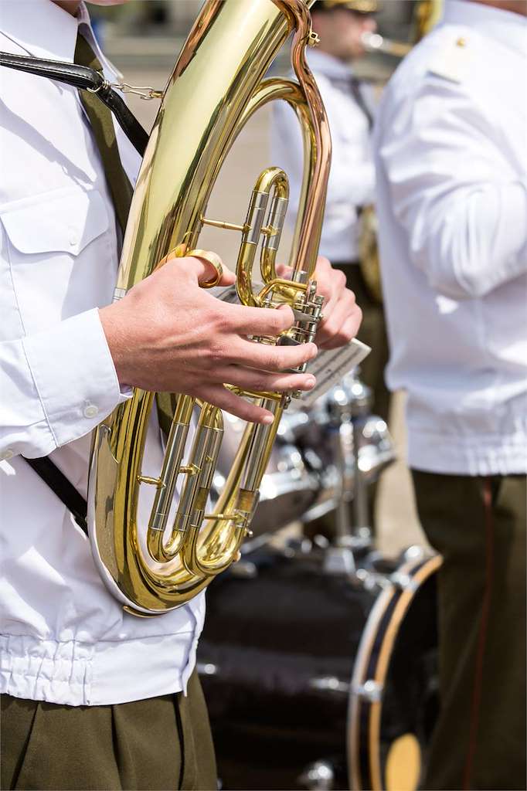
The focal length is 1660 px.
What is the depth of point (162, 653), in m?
1.618
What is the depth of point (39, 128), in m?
1.523
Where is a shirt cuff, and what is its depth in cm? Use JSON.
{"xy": [73, 375], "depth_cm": 146.1}
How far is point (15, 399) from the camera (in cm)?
145.5
